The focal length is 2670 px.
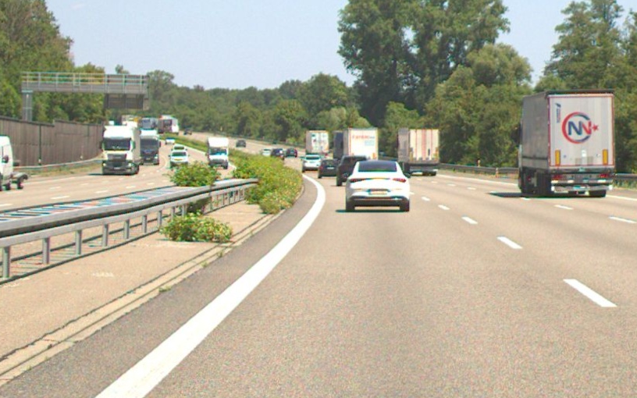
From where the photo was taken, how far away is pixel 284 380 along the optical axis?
1808cm

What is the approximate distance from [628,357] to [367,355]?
78.4 inches

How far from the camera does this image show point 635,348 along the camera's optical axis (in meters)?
20.7

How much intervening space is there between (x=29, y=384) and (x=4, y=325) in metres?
6.02

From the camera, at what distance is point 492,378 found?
715 inches

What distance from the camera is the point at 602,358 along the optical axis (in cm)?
1978

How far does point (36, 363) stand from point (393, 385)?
322cm

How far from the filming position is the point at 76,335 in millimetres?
22913

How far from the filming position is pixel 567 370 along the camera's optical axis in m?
19.0

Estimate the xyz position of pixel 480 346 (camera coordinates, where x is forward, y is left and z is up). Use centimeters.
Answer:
(2131, -129, -117)

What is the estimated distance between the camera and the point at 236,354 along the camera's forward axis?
66.8 ft

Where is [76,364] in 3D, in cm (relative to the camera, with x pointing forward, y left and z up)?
(1947, 175, -119)

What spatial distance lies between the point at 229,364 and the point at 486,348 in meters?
2.34

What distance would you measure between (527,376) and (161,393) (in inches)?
112

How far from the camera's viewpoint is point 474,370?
1893 cm

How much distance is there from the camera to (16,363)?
1959 cm

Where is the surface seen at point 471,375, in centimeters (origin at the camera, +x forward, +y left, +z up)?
(1855, -106, -122)
